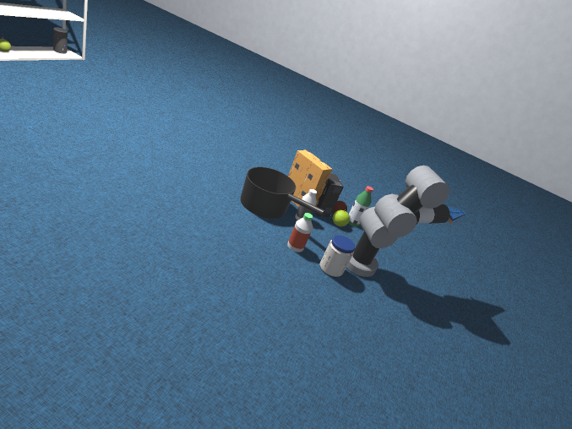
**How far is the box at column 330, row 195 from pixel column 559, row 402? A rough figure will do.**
Around 3 feet.

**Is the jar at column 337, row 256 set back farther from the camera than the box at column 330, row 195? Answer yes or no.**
no

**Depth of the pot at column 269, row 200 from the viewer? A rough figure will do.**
Approximately 5 feet.

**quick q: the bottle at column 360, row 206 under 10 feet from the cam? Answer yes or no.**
yes

